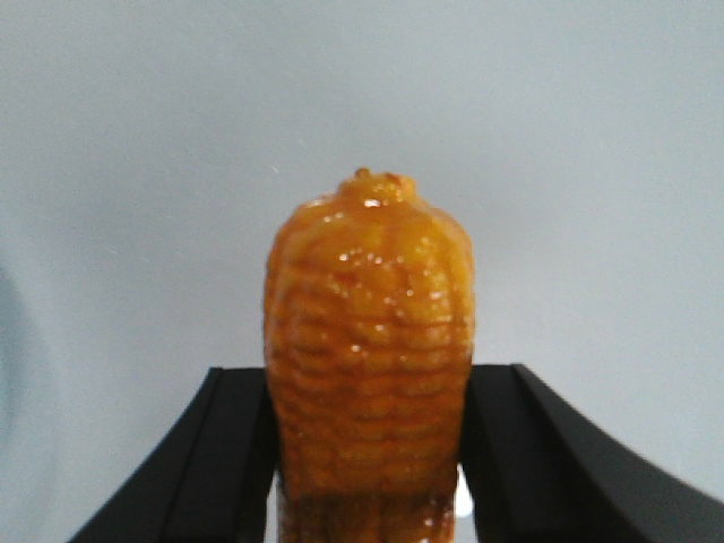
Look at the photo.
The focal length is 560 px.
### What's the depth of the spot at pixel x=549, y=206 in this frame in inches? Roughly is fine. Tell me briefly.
Close to 7 in.

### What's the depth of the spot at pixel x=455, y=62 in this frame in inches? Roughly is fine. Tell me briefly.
Close to 7 in.

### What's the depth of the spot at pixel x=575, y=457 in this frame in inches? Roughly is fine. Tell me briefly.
Close to 3 in.

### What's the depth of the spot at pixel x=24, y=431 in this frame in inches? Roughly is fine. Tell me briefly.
Close to 8 in.

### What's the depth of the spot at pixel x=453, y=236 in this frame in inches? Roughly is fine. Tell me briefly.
Close to 7 in.

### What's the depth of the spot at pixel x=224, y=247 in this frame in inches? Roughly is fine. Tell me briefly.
Close to 7 in.

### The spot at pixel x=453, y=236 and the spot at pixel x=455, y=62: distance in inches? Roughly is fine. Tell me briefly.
I get 2 in.

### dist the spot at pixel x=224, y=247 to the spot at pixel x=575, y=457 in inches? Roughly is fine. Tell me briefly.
About 5 in apart.

